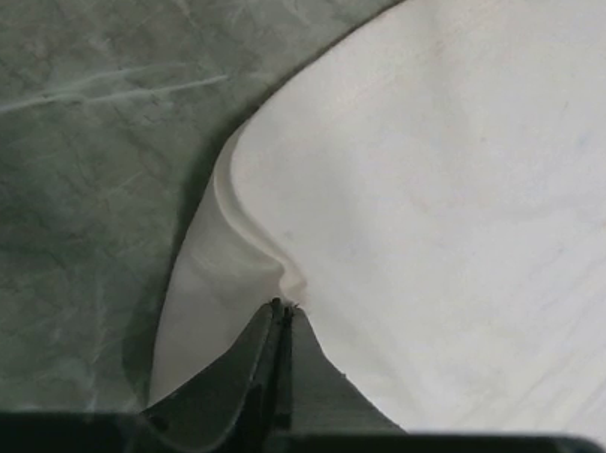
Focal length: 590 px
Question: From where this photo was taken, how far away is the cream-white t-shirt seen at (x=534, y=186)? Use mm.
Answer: Approximately 256 mm

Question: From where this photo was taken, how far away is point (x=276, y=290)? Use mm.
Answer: Approximately 177 mm

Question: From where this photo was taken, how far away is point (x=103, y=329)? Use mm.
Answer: Approximately 160 mm

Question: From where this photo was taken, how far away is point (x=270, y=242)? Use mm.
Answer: Approximately 176 mm

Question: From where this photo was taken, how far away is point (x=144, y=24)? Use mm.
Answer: Approximately 135 mm

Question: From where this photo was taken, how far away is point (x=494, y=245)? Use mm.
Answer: Approximately 256 mm

